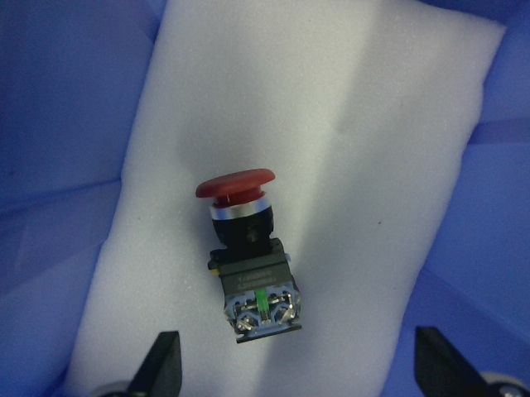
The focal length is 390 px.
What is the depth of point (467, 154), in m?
0.209
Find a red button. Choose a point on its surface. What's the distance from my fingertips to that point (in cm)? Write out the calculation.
Where the fingertips would meet: at (295, 337), depth ≈ 16.0 cm
Red button: at (238, 188), depth ≈ 17.2 cm
Ahead = object depth − fingertip depth = 17.2 − 16.0 = 1.2 cm
Right of the fingertips ≈ -2.5 cm
Down from the fingertips ≈ -6.2 cm
Total distance = √(ahead² + right² + down²) = √(1.2² + (-2.5)² + (-6.2)²) = 6.8 cm
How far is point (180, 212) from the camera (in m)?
0.207
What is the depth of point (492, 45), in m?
0.204
